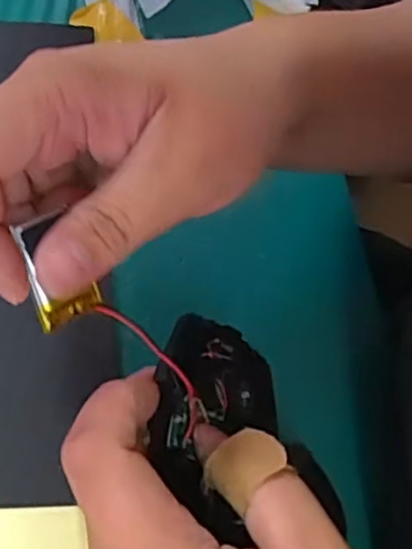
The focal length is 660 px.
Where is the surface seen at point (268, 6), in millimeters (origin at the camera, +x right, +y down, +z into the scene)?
(39, -169, 412)

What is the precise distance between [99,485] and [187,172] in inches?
3.27

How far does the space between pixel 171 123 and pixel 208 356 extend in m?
0.085

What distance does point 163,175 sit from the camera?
0.586 feet

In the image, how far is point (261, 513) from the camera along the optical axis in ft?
0.646

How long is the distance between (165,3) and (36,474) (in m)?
0.292

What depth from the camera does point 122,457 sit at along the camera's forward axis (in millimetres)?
172

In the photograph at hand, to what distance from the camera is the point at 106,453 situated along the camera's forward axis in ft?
0.562

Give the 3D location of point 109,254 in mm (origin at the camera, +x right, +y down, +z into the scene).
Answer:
(-26, -6, 177)

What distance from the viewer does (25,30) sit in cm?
38.0

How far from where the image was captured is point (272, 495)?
0.200m

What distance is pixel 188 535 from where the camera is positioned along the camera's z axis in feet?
0.575

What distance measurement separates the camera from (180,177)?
179 millimetres

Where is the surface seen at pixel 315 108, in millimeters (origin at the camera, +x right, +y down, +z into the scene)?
(36, -56, 227)

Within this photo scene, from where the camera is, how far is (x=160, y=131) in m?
0.180
